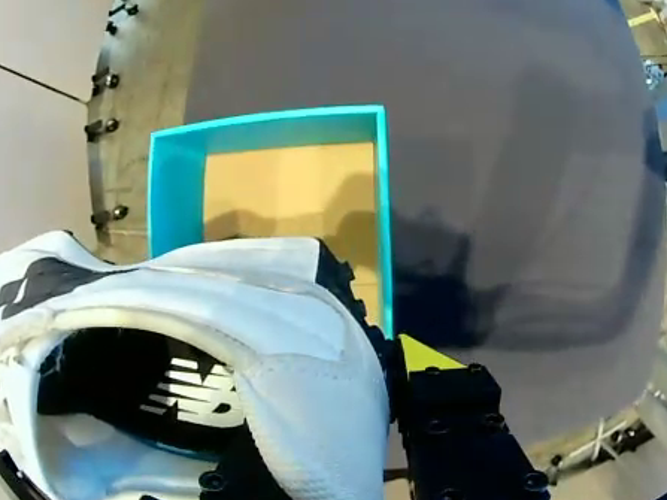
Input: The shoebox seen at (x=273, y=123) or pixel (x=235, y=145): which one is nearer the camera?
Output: the shoebox seen at (x=273, y=123)
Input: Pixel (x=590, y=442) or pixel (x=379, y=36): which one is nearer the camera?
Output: pixel (x=379, y=36)
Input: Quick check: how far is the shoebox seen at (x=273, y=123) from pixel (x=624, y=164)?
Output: 628 millimetres
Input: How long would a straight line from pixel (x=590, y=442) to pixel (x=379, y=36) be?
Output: 2306 millimetres
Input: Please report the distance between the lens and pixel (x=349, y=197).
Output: 456 millimetres
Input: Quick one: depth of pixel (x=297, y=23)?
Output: 445 millimetres
